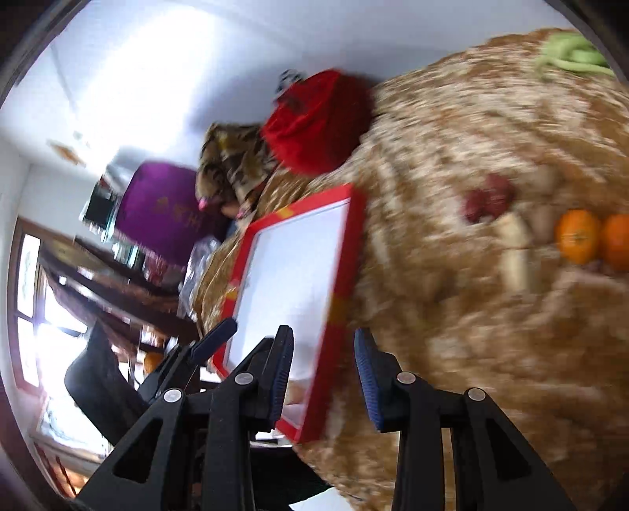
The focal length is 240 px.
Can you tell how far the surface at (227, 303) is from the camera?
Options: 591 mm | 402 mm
402 mm
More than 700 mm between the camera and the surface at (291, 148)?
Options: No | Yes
No
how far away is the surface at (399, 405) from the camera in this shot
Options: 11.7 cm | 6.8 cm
6.8 cm
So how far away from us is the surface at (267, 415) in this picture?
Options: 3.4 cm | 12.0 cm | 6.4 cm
6.4 cm
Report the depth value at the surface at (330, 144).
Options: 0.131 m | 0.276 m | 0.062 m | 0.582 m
0.276 m
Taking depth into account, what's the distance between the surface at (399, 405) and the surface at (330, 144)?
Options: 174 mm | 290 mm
290 mm
